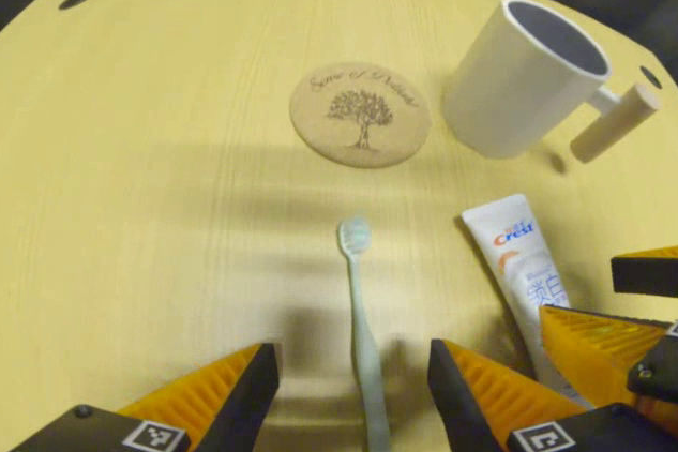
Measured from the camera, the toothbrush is 17.9 cm away.
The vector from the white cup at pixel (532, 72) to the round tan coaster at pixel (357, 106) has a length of 11.0 cm.
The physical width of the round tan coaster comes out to 9.1 cm.
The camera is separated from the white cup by 14.6 cm.
